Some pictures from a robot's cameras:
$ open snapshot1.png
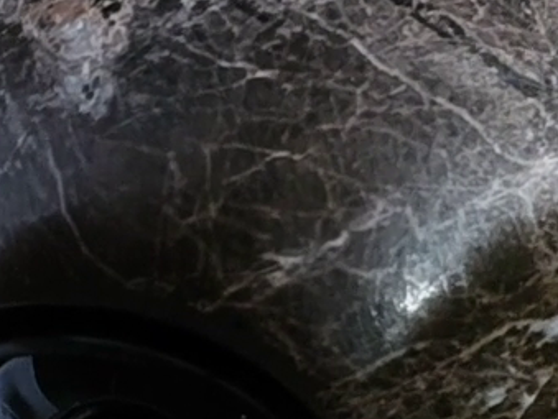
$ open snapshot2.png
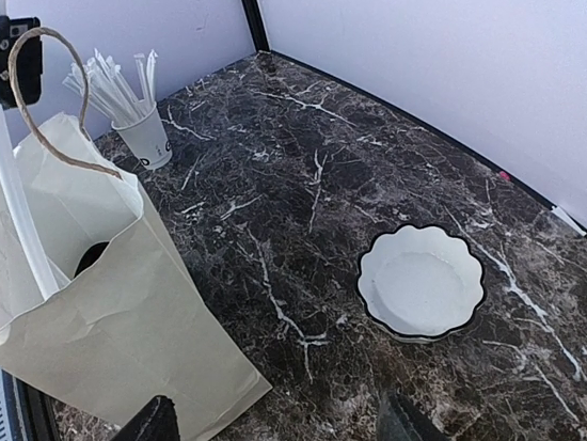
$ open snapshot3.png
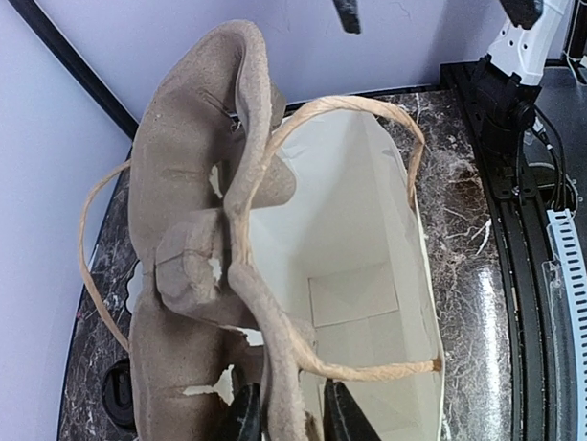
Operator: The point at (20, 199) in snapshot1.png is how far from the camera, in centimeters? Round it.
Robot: 9 cm
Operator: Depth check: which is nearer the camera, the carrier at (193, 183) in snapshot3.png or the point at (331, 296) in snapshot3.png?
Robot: The carrier at (193, 183) in snapshot3.png
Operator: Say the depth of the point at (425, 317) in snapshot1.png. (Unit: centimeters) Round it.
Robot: 10 cm
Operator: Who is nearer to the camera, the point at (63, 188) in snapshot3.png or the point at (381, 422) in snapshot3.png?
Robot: The point at (381, 422) in snapshot3.png
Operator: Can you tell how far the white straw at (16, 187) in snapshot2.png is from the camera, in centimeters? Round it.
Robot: 15 cm
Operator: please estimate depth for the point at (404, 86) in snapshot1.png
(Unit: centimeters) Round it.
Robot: 8 cm
